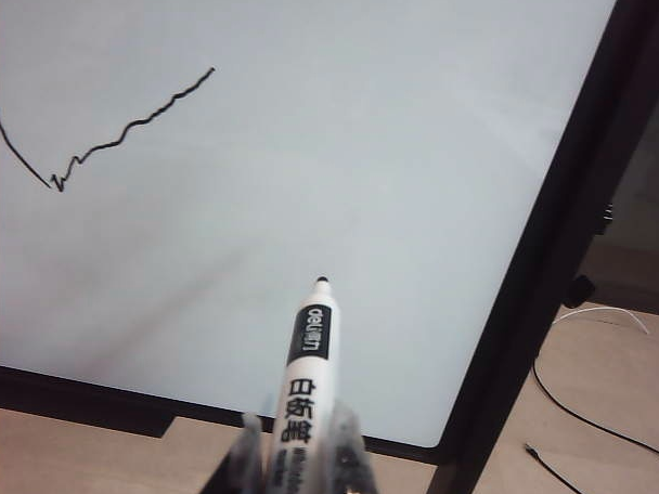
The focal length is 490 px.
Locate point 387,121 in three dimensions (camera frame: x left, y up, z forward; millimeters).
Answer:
(-34, 73, 286)

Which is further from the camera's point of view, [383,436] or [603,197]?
[383,436]

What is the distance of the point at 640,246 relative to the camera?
1977 mm

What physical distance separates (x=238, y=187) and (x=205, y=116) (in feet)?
0.153

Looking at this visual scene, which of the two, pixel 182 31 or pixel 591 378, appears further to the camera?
pixel 591 378

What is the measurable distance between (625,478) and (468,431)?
1224 millimetres

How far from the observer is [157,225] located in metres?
0.329

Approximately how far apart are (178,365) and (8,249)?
142 mm

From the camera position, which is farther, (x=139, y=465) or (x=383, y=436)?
(x=139, y=465)

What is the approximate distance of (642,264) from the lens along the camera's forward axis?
2016mm

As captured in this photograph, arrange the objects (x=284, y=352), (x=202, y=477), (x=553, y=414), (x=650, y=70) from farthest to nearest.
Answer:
(x=553, y=414) → (x=202, y=477) → (x=284, y=352) → (x=650, y=70)

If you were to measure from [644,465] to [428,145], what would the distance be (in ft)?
4.838

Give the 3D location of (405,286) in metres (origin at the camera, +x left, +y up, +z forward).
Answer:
(-0.052, -0.027, 0.331)

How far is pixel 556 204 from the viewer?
11.46 inches

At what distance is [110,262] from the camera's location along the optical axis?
0.344m

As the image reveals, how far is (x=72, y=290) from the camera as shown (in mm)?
358

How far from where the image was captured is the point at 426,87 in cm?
27.5

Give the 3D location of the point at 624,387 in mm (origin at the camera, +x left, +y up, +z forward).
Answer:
(-993, -472, 1645)

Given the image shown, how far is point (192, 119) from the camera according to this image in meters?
0.297

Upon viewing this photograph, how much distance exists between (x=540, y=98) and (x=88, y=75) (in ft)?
0.851

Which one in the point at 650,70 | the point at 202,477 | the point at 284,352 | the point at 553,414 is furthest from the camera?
the point at 553,414

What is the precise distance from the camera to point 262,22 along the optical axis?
270 millimetres

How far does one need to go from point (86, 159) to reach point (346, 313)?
0.195 metres
